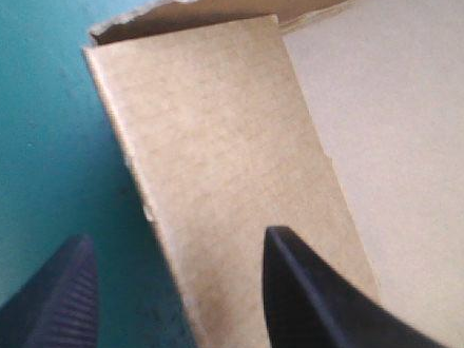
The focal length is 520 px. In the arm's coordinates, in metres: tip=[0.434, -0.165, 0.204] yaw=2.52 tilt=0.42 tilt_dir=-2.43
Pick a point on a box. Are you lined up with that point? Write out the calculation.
Box: at (317, 87)
Where the gripper would land: (149, 211)
Error right in the image ≈ 0.083 m
Error up in the image ≈ 0.058 m
Image right, in the arm's axes = (cos(yaw), sin(yaw)) = (cos(2.52), sin(2.52)) = (-0.813, 0.582)
Image up, in the arm's axes = (-sin(yaw), cos(yaw)) = (-0.582, -0.813)
Move = error right · image right + error up · image up = 0.083 · (-0.813, 0.582) + 0.058 · (-0.582, -0.813) = (-0.101, 0.001) m
Goal = tip + move = (0.434, -0.165) + (-0.101, 0.001) = (0.333, -0.164) m
Length of the move = √((-0.101)² + 0.001²) = 0.101 m
Lined up (within 0.02 m)? 0.101 ≥ 0.02, so no
